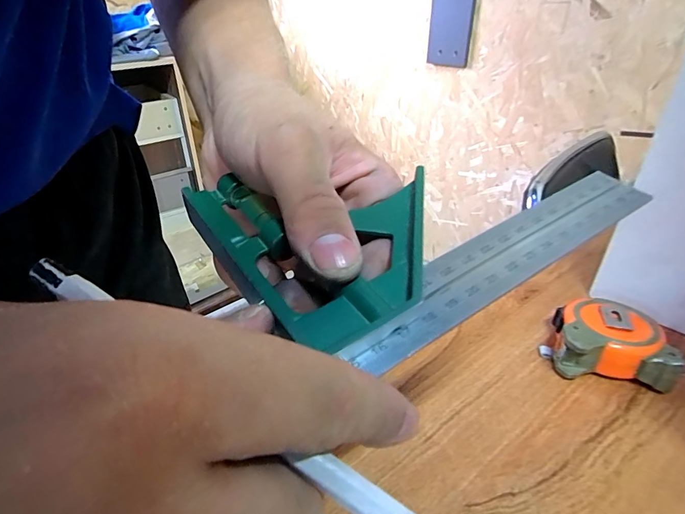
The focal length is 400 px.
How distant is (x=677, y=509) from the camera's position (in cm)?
29.4

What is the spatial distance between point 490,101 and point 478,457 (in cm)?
106.7

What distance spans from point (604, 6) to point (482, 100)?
1.091ft

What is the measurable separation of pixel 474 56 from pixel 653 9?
38.6cm

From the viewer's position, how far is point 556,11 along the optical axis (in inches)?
37.63

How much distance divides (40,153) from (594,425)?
466 millimetres

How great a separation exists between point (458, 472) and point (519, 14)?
107.5 cm

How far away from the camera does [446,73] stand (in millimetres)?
1217

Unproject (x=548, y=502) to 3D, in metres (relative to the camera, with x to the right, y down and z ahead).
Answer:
(0.142, 0.172, 0.294)

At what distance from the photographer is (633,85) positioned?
0.92m

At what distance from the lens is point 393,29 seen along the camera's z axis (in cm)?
129.3

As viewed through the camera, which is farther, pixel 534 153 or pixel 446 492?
pixel 534 153

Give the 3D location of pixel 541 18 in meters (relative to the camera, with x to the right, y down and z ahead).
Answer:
(0.459, -0.557, 0.978)

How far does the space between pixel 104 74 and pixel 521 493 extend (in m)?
0.45

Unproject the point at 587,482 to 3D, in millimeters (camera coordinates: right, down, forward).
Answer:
(177, 165, 309)

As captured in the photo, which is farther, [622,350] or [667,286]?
[667,286]

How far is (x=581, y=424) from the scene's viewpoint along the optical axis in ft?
1.14

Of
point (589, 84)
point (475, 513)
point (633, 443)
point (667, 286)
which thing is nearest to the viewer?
point (475, 513)

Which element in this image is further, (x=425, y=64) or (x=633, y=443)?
(x=425, y=64)

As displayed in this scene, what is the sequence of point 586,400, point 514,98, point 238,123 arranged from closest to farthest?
point 238,123
point 586,400
point 514,98

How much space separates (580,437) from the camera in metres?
0.34

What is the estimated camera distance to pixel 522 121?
1.12 m

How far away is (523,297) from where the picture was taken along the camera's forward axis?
1.598 ft
